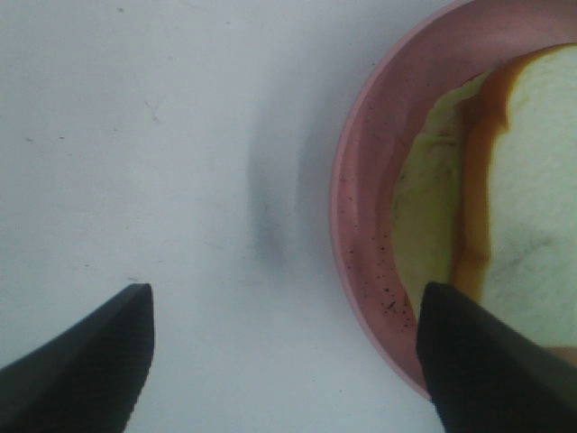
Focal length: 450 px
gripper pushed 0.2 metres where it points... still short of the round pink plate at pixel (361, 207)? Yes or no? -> No.
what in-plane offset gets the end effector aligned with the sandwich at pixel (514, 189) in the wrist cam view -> The in-plane displacement between the gripper axis and the sandwich at pixel (514, 189) amounts to 0.097 metres to the right and 0.007 metres up.
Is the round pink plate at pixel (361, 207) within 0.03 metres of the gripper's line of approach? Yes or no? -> No.
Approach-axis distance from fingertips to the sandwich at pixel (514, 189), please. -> The forward offset of the sandwich at pixel (514, 189) from the gripper's fingertips along the tool axis is 0.076 metres.
